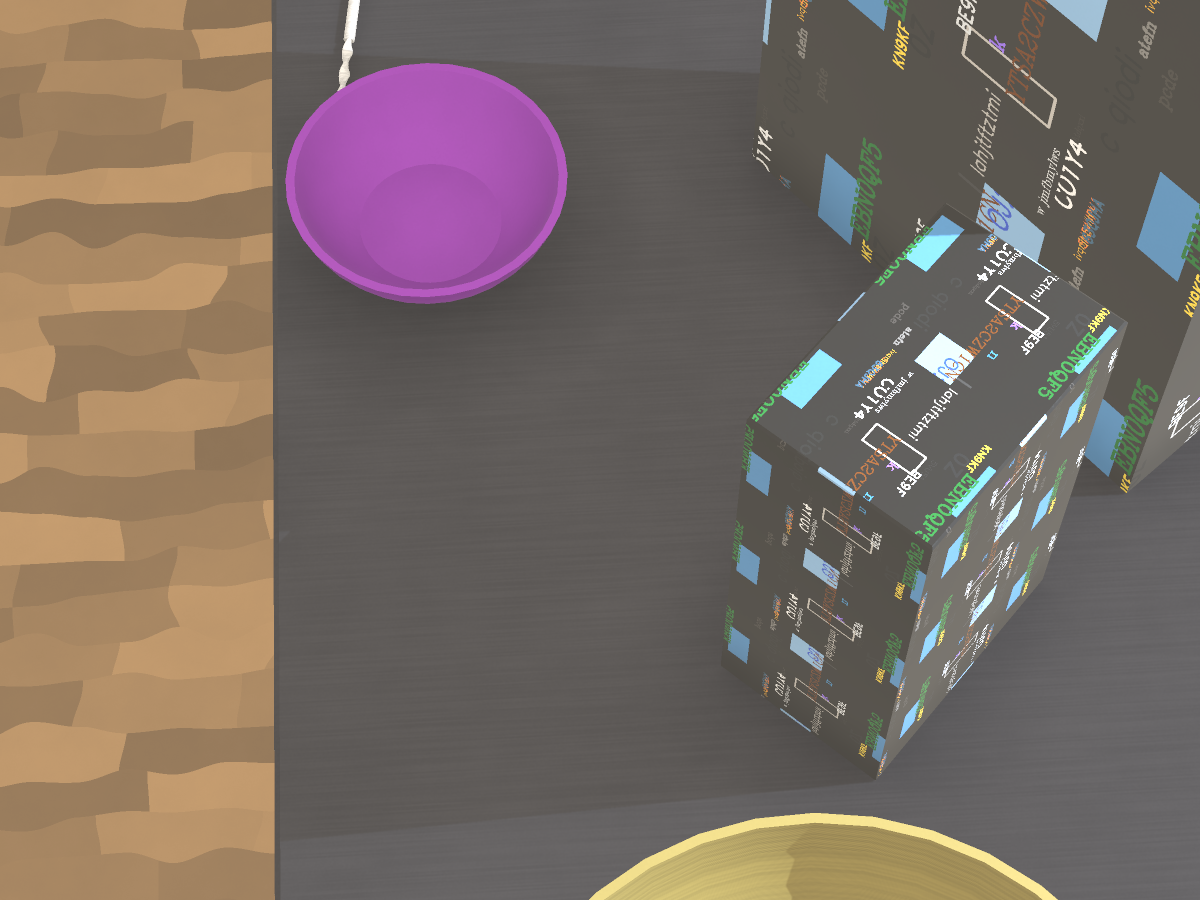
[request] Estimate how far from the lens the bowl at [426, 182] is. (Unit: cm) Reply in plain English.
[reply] Relative to the camera, the bowl at [426, 182] sits at a depth of 97.2 centimeters.
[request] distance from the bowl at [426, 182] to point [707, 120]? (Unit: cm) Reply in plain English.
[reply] From the bowl at [426, 182] to point [707, 120] it is 10.5 centimeters.
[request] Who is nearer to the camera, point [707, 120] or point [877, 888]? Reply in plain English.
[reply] Looking at point [707, 120] and point [877, 888], what sits nearer the lens is point [877, 888].
